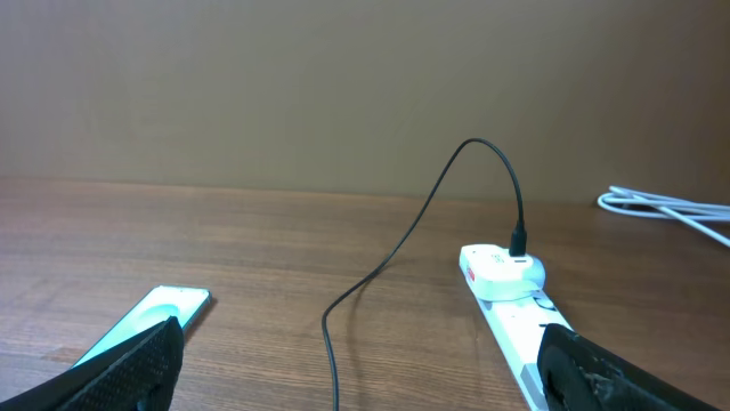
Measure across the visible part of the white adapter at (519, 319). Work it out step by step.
Actual span ≈ 6.6 cm
Opposite edges: (493, 333), (554, 303)
Span in pixels = √((554 − 493)² + (333 − 303)²) = 68 px
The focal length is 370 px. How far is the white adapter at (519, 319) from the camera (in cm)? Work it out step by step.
Distance = focal length × actual span / span in pixels = 370 × 6.6 / 68 = 35.9 cm
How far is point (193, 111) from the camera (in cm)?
62.5
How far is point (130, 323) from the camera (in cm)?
34.8
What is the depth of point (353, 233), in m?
0.53
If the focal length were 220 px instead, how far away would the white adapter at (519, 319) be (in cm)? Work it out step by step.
Distance = focal length × actual span / span in pixels = 220 × 6.6 / 68 = 21.4 cm
